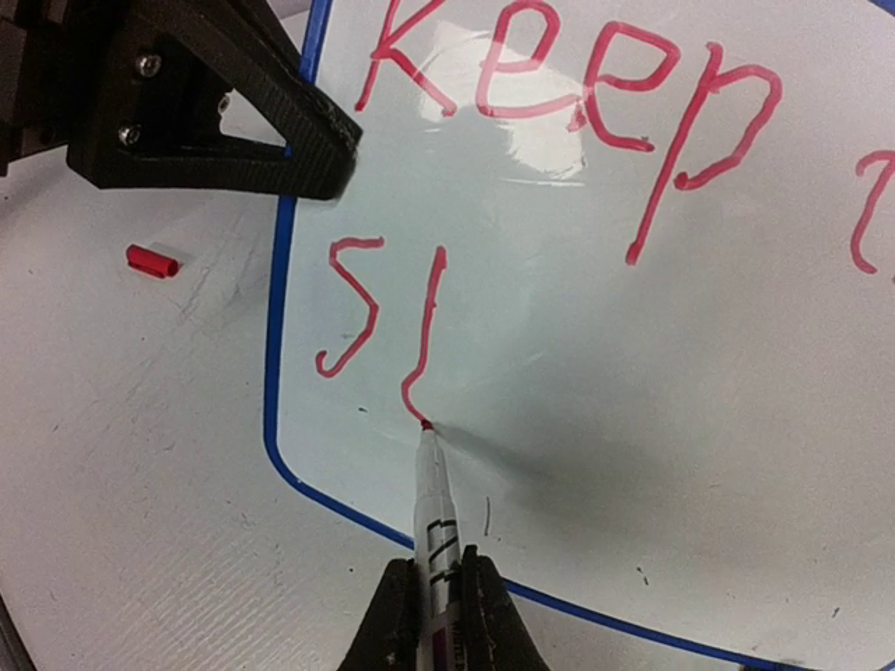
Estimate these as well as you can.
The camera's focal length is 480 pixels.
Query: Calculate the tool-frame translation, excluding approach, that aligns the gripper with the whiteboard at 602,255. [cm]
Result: right: 3.5 centimetres, up: 5.9 centimetres
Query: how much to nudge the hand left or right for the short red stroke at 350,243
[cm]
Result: left: 2.5 centimetres
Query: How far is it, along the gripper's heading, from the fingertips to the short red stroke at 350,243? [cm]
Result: approximately 6.3 centimetres
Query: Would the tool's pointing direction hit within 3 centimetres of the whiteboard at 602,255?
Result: no
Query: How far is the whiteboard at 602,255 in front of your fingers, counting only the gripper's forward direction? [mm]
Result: approximately 39 millimetres
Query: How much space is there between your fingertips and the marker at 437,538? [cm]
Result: approximately 1.0 centimetres
